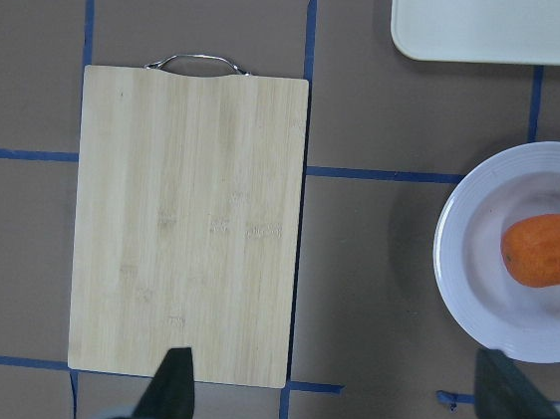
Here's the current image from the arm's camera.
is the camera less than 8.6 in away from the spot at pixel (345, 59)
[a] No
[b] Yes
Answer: a
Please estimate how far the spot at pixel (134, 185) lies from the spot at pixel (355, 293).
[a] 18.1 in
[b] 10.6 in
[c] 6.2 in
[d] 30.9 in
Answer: b
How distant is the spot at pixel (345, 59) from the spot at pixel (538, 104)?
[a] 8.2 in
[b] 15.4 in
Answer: a
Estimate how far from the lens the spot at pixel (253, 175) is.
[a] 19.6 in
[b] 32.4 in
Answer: a
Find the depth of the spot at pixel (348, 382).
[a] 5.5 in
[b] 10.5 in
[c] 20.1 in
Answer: c
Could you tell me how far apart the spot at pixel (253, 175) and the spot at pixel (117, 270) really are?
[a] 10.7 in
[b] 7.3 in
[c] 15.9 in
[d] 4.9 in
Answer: b
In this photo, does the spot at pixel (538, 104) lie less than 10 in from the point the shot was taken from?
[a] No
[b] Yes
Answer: a
